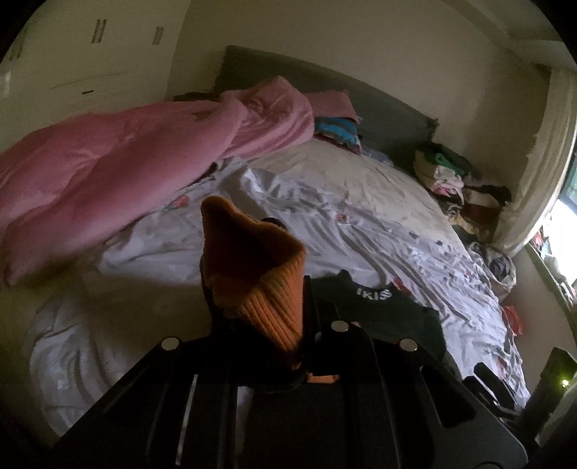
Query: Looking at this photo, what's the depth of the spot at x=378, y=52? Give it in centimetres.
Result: about 149 centimeters
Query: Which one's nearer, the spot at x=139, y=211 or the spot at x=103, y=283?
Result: the spot at x=103, y=283
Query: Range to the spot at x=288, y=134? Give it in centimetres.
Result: about 103 centimeters
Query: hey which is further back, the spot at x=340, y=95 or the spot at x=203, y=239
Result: the spot at x=340, y=95
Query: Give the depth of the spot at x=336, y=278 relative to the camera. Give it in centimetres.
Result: about 40 centimeters
